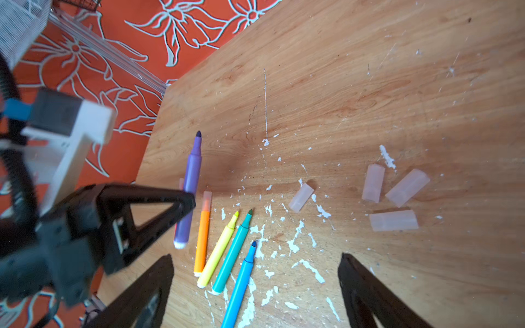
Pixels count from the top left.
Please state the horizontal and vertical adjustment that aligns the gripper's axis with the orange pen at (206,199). To line the gripper up with the orange pen at (206,199) in its own frame, it should move 9.9 centimetres to the left and 13.5 centimetres down.
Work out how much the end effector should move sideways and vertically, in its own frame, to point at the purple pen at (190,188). The in-plane displacement from the gripper axis to the purple pen at (190,188) amounts to 8.6 centimetres to the left and 4.6 centimetres down.
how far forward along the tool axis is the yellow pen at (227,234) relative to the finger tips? 15.0 centimetres or so.
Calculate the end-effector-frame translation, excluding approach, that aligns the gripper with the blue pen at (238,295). I'd say 2.7 centimetres to the left and 17.2 centimetres down.
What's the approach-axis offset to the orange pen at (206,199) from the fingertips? It's 22.2 centimetres.
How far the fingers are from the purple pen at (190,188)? About 16.2 centimetres straight-line.
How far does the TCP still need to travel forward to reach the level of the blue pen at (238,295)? That'd be 8.1 centimetres.
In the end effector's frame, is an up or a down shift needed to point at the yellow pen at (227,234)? In the end effector's frame, the vertical direction toward the yellow pen at (227,234) is down.
